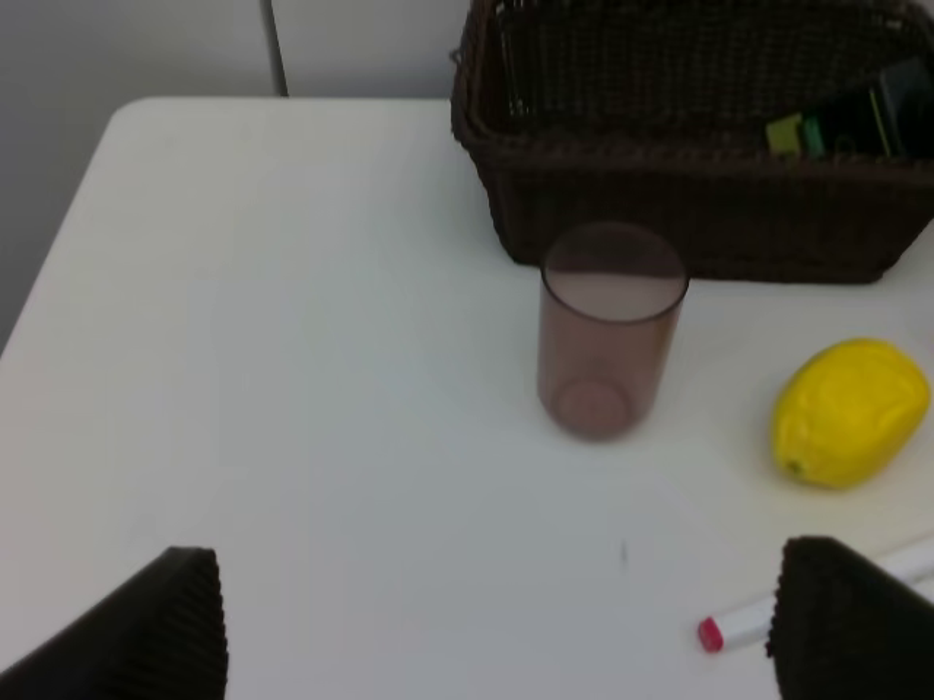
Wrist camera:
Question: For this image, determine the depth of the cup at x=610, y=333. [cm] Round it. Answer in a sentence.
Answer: The cup at x=610, y=333 sits about 39 cm away.

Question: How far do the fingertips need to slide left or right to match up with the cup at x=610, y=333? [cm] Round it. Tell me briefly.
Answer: 6 cm right to line up with the cup at x=610, y=333.

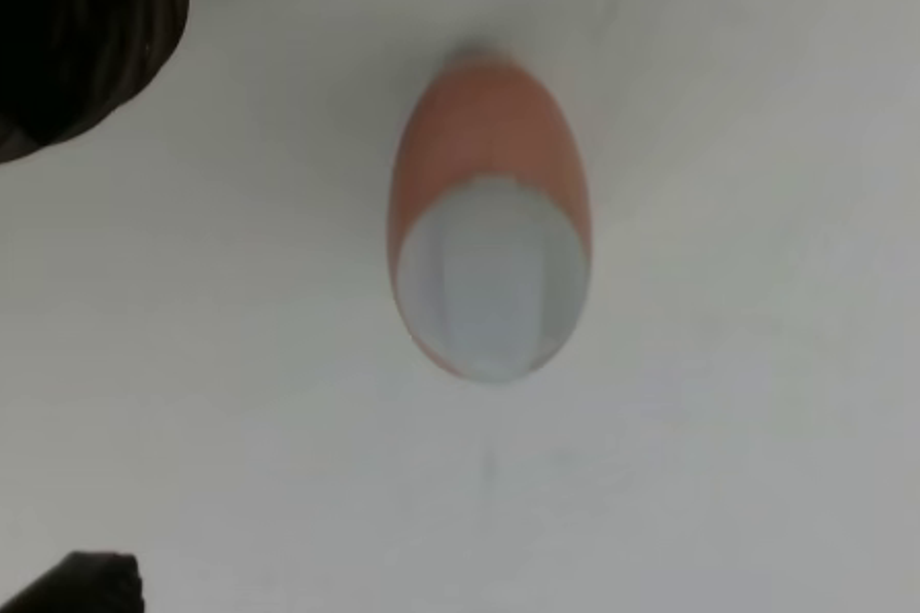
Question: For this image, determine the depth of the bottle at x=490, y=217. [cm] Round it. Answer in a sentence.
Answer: The bottle at x=490, y=217 sits about 17 cm away.

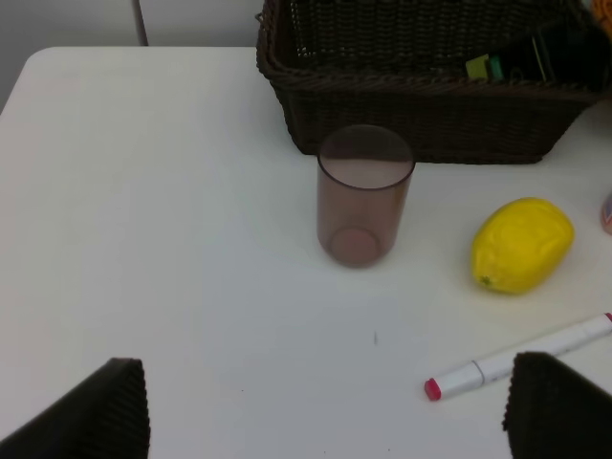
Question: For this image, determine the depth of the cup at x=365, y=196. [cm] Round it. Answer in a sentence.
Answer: The cup at x=365, y=196 sits about 38 cm away.

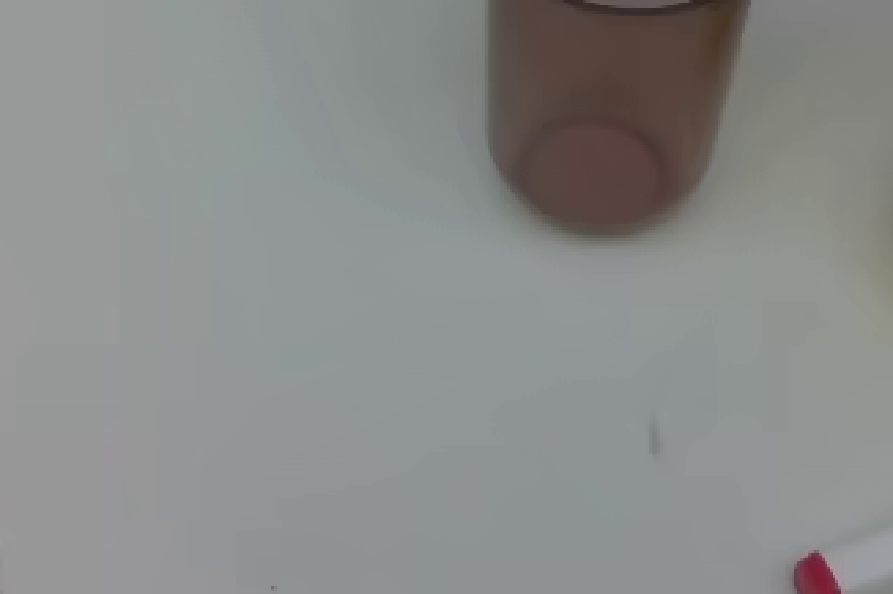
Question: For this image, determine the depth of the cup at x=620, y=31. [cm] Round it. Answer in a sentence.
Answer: The cup at x=620, y=31 sits about 38 cm away.

